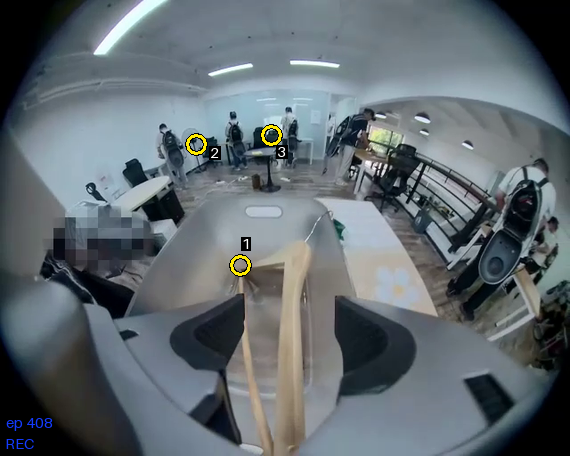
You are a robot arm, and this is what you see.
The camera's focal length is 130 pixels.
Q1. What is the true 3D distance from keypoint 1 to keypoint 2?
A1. 16.9 feet.

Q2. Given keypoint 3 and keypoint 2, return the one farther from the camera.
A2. Keypoint 3.

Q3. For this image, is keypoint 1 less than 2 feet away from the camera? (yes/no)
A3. Yes.

